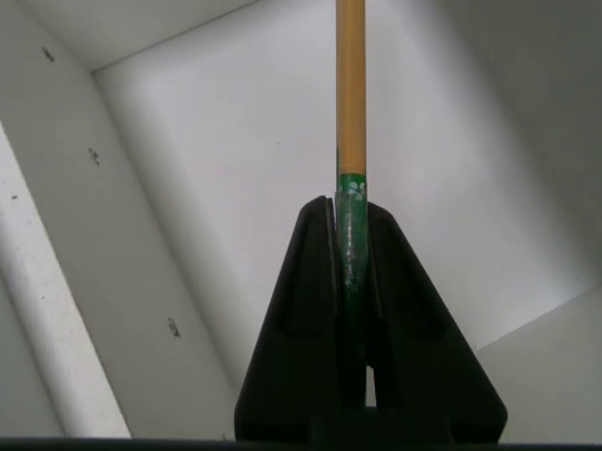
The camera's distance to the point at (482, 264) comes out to 26.7cm.
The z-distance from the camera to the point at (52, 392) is 13.0cm.
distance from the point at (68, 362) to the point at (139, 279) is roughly 7.0cm
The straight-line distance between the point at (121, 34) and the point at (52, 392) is 23.3cm.
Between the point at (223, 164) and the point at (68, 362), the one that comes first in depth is the point at (68, 362).
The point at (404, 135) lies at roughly 28.3cm from the camera.
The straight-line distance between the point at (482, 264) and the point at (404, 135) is 10.2cm.
